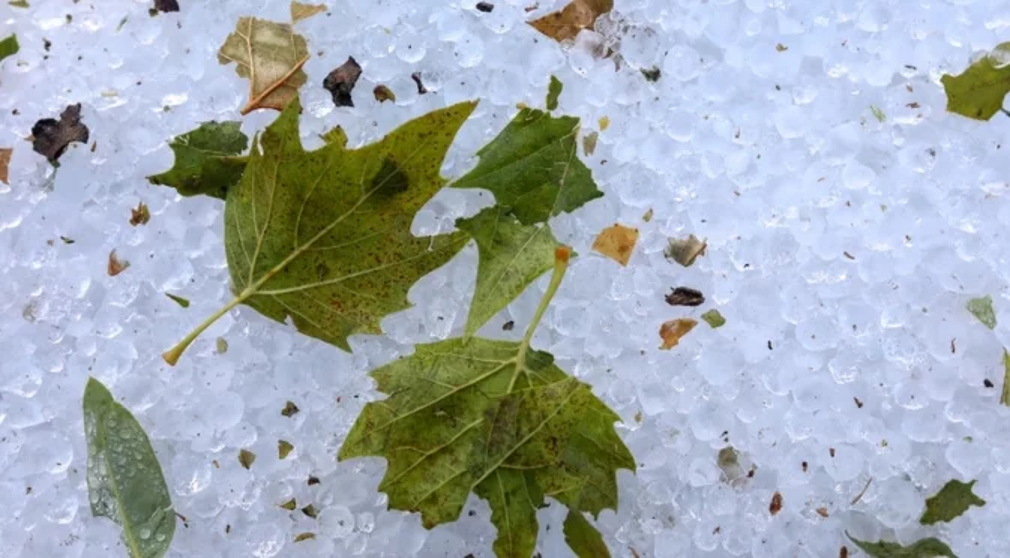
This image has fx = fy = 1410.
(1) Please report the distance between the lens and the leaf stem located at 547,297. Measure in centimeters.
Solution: around 62.2 cm
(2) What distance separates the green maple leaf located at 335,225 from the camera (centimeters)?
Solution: around 61.1 cm
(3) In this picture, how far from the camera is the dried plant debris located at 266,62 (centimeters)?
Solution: around 64.9 cm
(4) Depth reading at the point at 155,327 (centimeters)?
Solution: around 63.7 cm
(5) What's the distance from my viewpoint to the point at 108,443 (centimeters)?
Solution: around 62.6 cm
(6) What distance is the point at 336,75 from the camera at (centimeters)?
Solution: around 64.7 cm
